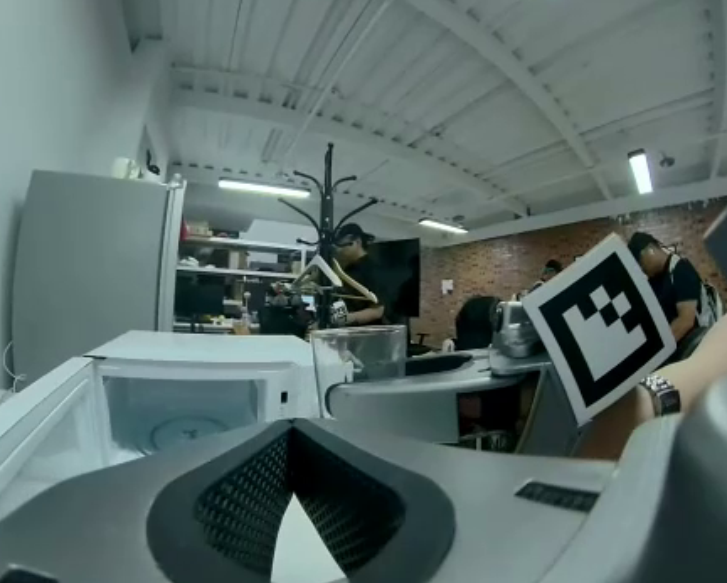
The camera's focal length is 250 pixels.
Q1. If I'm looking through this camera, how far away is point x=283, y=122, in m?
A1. 2.002

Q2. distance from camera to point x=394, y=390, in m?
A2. 0.135

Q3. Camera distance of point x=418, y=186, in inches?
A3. 149.6

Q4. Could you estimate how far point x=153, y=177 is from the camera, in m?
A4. 0.716

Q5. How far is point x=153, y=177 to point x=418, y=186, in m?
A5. 3.676

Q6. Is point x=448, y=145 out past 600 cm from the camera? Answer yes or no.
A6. No.

